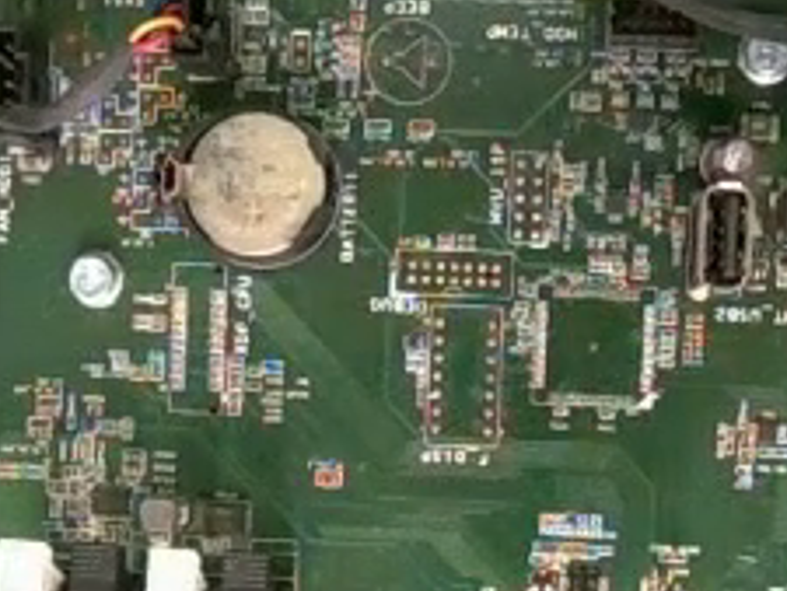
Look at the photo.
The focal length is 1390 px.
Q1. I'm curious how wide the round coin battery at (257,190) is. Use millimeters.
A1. 21 millimeters

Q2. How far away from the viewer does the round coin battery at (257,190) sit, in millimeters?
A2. 193 millimeters

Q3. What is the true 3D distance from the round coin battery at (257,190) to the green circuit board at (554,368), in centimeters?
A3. 4.9 centimeters

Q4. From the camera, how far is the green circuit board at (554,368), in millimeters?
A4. 199 millimeters

